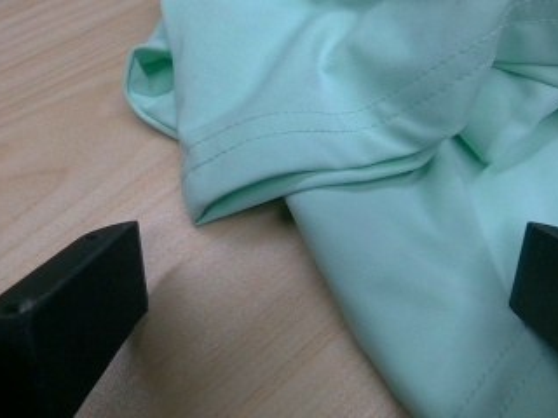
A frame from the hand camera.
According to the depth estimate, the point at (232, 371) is 4 inches from the camera.
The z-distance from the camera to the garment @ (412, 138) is 4 inches.
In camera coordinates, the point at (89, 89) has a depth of 5 inches.
